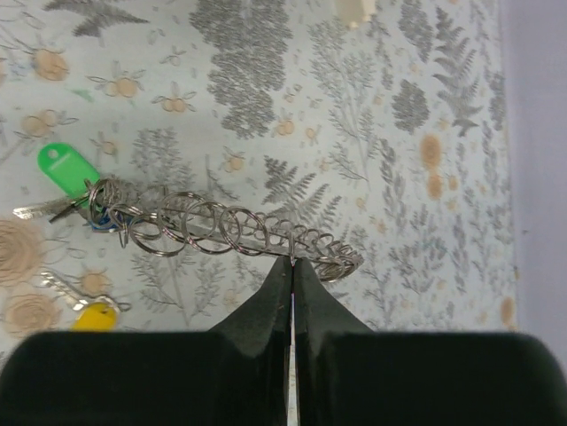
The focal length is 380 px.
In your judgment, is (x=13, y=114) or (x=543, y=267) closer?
(x=13, y=114)

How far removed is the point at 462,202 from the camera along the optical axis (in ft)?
1.584

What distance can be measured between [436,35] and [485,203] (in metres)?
0.230

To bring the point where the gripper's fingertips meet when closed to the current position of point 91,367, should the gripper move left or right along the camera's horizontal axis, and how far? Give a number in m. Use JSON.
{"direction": "left", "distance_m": 0.020}

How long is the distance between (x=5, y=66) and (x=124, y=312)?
167 millimetres

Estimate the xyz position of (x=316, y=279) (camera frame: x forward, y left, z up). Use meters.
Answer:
(0.115, -0.010, -0.020)

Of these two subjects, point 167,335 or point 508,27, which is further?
point 508,27

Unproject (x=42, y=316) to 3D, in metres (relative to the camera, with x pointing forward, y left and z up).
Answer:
(0.239, 0.150, -0.064)

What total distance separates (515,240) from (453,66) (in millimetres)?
282

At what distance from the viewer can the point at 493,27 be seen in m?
0.512

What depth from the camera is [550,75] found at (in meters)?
0.509

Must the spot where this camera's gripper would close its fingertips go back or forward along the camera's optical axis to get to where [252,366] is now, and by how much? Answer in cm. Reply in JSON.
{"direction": "back", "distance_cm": 10.4}

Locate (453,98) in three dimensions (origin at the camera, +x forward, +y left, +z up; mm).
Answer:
(466, -210, 141)

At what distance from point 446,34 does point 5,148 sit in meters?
0.461

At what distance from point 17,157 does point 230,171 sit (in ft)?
0.456

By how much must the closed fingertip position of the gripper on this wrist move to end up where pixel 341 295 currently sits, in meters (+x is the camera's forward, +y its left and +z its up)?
(0.225, -0.053, -0.061)

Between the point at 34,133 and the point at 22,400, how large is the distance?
0.250 meters

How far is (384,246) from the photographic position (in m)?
0.405

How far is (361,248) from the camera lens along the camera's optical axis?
387 millimetres

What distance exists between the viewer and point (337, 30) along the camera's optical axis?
14.20 inches

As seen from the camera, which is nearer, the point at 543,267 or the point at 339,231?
the point at 339,231

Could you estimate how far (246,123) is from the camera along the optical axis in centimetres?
31.2

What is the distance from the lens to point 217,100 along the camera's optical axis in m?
0.298

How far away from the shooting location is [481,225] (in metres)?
0.510

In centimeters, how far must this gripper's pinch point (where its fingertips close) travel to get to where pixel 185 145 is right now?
17.1

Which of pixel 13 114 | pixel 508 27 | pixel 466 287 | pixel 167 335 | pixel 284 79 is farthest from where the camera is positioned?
pixel 508 27

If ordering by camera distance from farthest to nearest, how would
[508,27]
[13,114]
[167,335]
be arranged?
1. [508,27]
2. [13,114]
3. [167,335]
